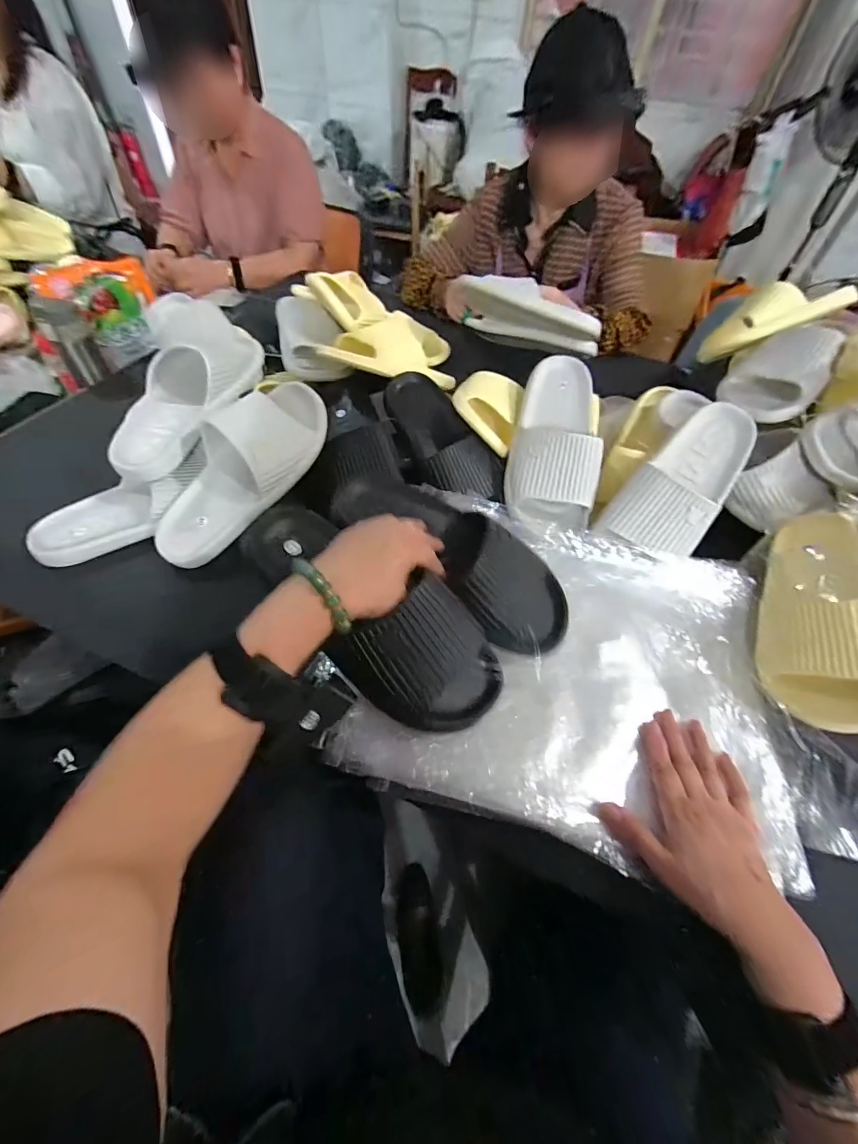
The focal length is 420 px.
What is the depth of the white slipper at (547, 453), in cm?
53.2
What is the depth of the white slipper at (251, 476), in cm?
50.2
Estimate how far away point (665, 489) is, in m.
0.46
